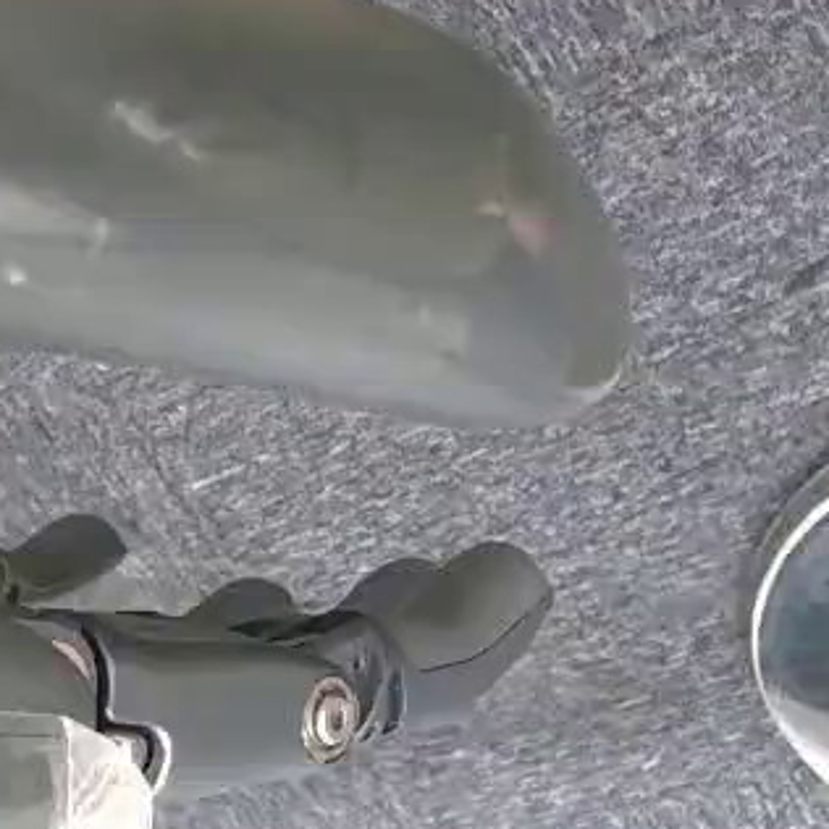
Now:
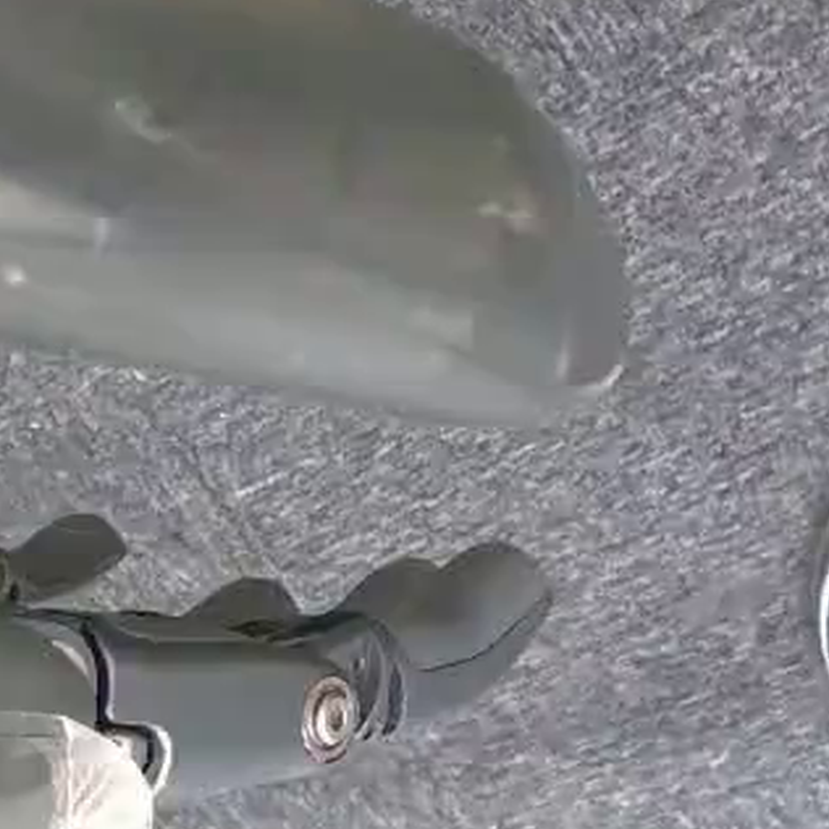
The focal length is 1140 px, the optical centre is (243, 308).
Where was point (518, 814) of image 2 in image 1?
[455, 808]
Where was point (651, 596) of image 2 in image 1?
[592, 602]
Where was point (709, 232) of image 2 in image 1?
[662, 251]
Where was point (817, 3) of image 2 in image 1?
[774, 35]
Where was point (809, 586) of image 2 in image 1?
[743, 598]
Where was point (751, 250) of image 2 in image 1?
[702, 271]
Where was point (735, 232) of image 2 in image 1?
[687, 252]
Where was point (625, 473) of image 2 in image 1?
[572, 482]
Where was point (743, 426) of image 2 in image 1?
[687, 441]
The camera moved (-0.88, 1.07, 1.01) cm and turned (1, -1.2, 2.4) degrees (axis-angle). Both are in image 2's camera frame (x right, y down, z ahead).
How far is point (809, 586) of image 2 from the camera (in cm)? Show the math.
Same point in image 1: (743, 598)
Lens distortion: small
Without the rotation = (743, 598) rotated by (-1, 1.2, -2.4) degrees = (786, 600)
Parallax in x = 786 - 809 = -23 px
Pixels from centre = 786 - 243 = 543 px
Depth = (focal length * move right - pixels from centre * move ahead) / parallax = (1140 * (-0.88) - 543 * 1.01) / (-23) = (-1003.2 - 548.43) / (-23) = -1551.63 / (-23) = 67.5 cm
